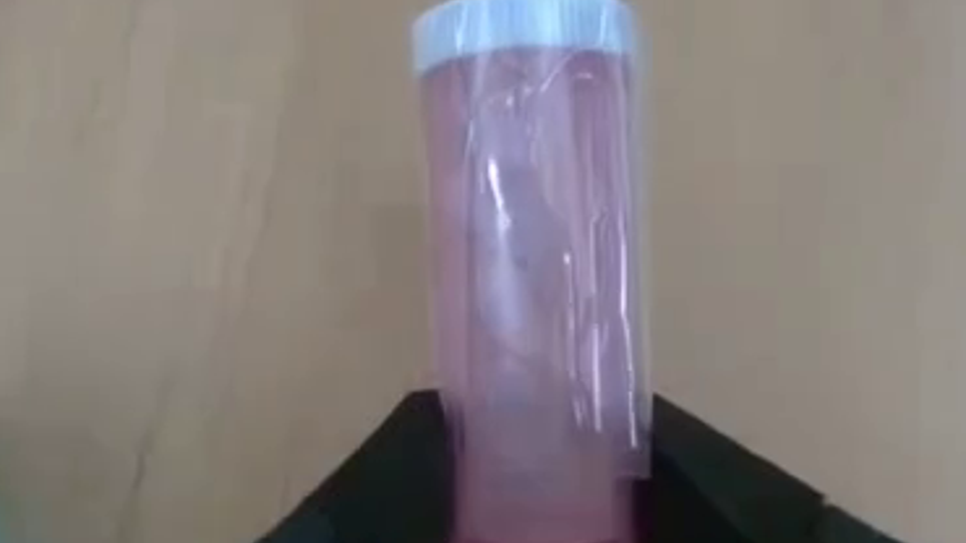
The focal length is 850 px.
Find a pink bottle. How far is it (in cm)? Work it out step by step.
Location: (523, 48)
Opposite edges: (435, 279), (638, 272)
Size in the image = √((638 - 435)² + (279 - 272)²) = 203 px
Real size ≈ 2.3 cm
Distance = focal length × real size / size in the image = 850 × 2.3 / 203 = 9.6 cm
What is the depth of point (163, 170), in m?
0.141
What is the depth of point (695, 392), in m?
0.150
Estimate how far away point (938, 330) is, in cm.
16.0
